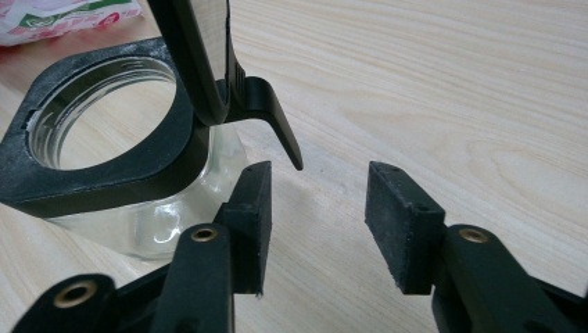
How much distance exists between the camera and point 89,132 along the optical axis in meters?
0.223

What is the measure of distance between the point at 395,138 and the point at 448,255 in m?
0.125

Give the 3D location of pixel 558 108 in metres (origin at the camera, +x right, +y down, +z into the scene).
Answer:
(0.161, -0.035, 0.182)

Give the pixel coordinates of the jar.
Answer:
(104, 160)

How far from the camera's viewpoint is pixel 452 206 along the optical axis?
0.159 meters

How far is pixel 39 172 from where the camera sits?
98 mm

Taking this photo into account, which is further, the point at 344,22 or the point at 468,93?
the point at 344,22

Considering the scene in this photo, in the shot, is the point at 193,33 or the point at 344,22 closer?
the point at 193,33

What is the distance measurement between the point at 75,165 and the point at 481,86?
0.281 m

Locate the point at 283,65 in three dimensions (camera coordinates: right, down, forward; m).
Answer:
(-0.008, -0.078, 0.233)

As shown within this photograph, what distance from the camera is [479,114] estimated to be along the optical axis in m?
0.187

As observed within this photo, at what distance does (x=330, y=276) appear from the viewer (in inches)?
5.86

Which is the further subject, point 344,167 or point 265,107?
point 344,167

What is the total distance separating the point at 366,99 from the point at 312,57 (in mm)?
60

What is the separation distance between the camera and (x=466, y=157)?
173mm

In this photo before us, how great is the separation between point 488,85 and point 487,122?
33 millimetres

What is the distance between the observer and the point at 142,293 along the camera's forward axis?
6.2cm

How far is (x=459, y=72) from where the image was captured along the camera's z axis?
0.679 feet
